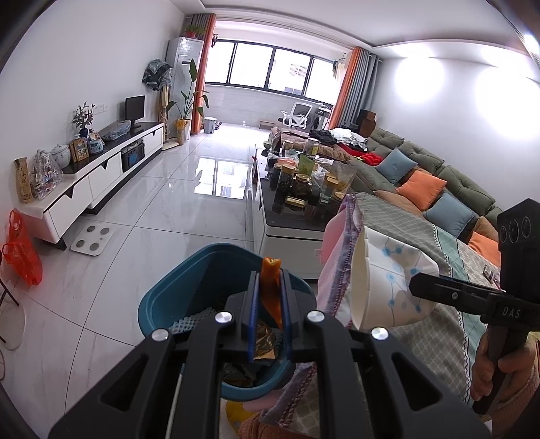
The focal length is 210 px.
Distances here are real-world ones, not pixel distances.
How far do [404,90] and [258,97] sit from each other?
306.0cm

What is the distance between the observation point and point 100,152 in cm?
115.6

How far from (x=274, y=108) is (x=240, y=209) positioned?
3.572m

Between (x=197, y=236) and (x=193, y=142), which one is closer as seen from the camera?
(x=197, y=236)

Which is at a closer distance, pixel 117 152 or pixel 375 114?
pixel 117 152

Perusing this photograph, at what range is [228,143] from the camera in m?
3.078

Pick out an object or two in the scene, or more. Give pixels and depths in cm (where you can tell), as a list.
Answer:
- orange plastic bag [20, 250]
- cup [387, 280]: 12.7 cm
- bathroom scale [92, 236]: 100.1 cm
- white TV cabinet [94, 178]
- coffee table [290, 222]: 89.5 cm
- orange peel [270, 287]: 11.5 cm

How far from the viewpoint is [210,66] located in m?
3.526

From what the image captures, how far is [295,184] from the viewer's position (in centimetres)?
108.2

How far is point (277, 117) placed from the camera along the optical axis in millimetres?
4234

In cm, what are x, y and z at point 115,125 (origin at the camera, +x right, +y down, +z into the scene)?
(-155.4, -98.6, 145.8)

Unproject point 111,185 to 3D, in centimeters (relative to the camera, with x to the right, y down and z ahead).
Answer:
(-133.4, -33.1, 133.7)

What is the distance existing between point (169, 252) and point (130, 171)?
113.8cm

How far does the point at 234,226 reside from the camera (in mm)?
1445

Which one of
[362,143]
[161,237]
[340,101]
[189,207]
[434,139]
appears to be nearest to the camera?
[161,237]

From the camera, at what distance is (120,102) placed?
1495 mm

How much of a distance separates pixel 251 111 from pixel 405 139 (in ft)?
10.713

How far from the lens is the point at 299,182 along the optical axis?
3.531 feet
